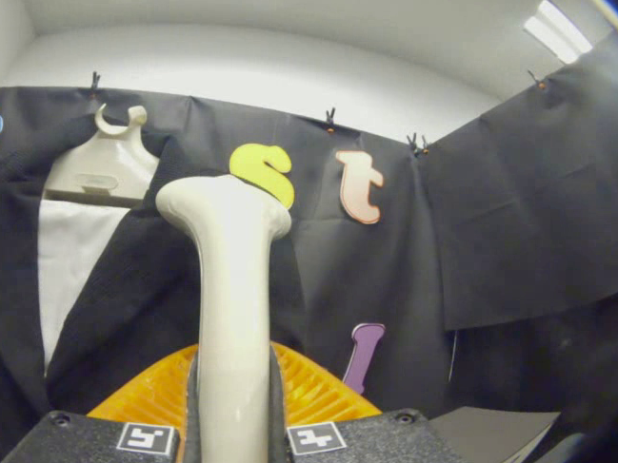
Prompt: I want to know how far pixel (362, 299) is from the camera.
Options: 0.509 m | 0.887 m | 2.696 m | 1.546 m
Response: 0.887 m

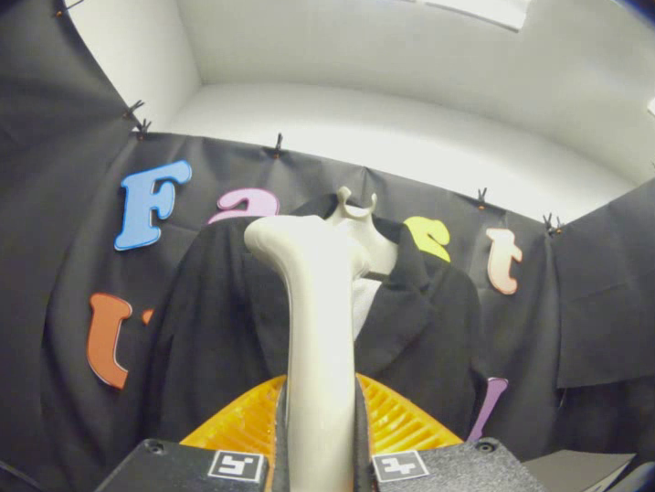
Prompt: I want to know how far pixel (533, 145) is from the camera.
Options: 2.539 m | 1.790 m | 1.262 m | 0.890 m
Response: 1.790 m

